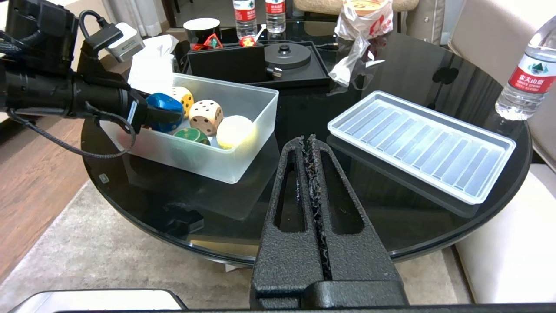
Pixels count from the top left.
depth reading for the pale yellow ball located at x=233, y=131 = 0.436 m
